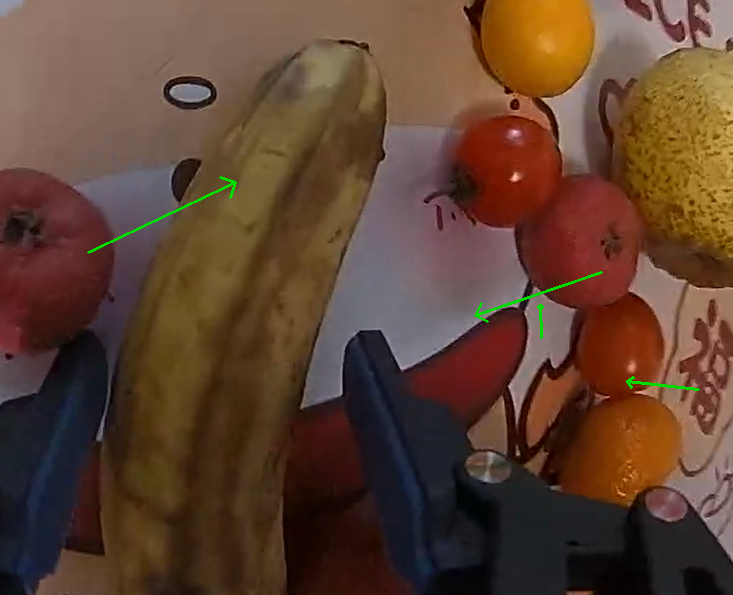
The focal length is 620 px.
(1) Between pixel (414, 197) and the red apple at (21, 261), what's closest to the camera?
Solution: The red apple at (21, 261) is nearer the lens.
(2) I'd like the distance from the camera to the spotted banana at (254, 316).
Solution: 4.0 in or so.
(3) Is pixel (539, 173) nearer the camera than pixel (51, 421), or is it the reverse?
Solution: The nearer one is pixel (51, 421).
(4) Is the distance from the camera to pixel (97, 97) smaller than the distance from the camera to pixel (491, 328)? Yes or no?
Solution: Yes
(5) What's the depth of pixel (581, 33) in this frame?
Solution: 5.7 in or so.
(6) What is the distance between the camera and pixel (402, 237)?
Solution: Around 6.0 in.
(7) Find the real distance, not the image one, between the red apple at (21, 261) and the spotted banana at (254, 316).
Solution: Close to 1.6 in.
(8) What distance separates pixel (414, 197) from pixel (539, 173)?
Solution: It comes to 1.3 in.
